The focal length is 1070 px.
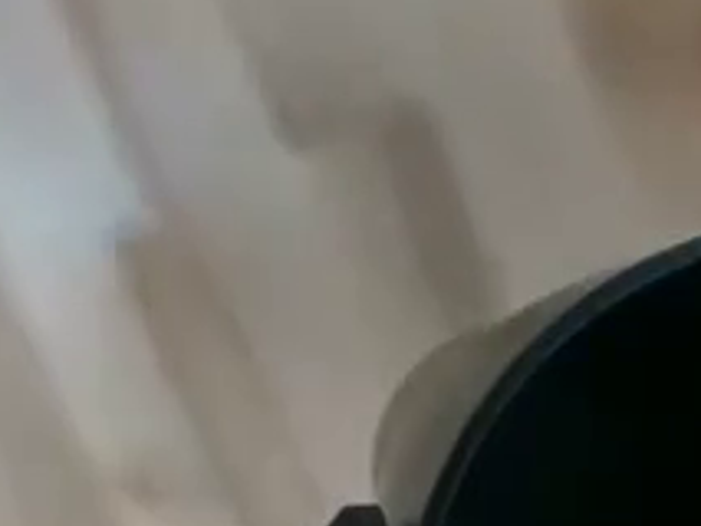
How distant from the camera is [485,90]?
0.313 metres

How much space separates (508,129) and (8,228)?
14.5 cm

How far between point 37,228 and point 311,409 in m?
0.094

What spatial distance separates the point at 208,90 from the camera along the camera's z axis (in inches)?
12.07

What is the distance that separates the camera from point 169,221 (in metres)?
0.308

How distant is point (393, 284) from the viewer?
1.031 ft

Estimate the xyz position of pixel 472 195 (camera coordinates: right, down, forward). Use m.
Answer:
(0.034, -0.019, 0.314)

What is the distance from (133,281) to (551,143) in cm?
12.6

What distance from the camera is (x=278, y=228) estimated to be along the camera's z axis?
311mm

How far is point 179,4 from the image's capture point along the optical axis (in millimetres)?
305

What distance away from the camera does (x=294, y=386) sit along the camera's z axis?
1.030 ft

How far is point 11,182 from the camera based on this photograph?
0.997ft

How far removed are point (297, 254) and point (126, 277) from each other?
0.049 meters

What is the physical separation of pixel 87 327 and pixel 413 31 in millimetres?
125

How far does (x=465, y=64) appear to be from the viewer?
0.312 meters

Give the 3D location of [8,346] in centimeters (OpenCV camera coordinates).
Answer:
(-9.9, 2.4, 30.7)

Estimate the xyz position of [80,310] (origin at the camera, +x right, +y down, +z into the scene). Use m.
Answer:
(-0.078, 0.014, 0.308)

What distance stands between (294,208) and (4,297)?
0.087m
